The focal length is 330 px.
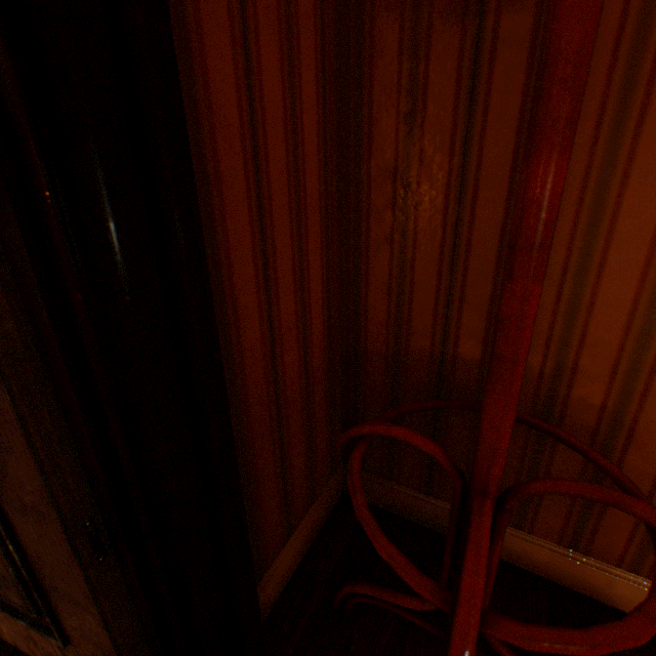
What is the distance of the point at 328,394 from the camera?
4.17 feet

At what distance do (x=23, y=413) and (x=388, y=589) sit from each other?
1.03 metres

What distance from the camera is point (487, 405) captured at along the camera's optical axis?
2.04 feet

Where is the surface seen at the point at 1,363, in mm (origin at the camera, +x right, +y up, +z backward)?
(-492, -53, -494)

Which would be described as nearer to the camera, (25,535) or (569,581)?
(25,535)

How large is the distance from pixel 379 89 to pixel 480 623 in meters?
1.21

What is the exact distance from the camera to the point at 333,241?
1.12 m

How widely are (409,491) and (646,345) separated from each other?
0.95m

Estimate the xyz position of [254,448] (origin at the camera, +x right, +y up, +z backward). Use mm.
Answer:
(-203, -333, -907)

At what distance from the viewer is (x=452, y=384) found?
1.13m

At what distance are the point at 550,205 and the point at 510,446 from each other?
0.89 metres

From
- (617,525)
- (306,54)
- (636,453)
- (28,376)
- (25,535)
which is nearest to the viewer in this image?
(28,376)

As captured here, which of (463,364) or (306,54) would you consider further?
(463,364)

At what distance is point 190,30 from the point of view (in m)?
0.56

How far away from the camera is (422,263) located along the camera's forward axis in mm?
1047

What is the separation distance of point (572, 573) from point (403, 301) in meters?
1.10

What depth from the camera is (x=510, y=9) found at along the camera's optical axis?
763 millimetres

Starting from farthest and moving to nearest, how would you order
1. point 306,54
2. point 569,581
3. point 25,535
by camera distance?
point 569,581 → point 306,54 → point 25,535

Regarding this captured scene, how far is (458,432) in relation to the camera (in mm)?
1176

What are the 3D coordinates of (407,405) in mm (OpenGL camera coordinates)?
(229, -223, -946)

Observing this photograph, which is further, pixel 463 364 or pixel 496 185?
pixel 463 364

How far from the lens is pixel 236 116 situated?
26.6 inches

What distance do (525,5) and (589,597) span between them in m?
1.76
